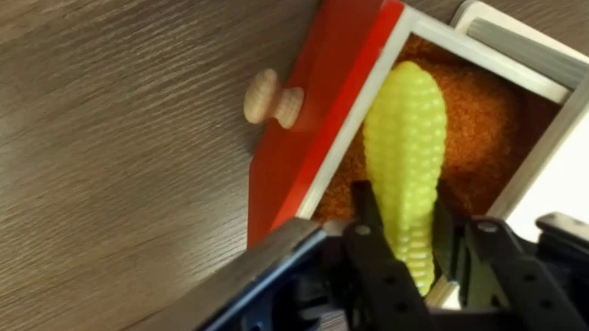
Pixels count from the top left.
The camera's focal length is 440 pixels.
distance camera to the yellow corn at pixel <405, 132>:
147 millimetres.
camera-to-surface at <38, 58> distance:
222 millimetres.
the surface at <432, 252> to the yellow corn at pixel <405, 132> straight line:
46 millimetres.
